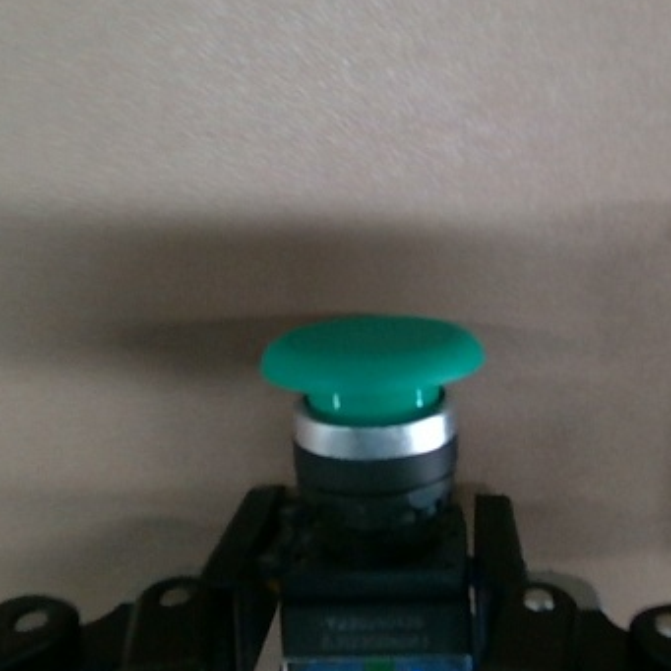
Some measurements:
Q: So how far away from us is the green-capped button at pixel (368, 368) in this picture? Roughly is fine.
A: 13 cm
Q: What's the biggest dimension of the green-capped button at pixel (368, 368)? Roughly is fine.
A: 4 cm
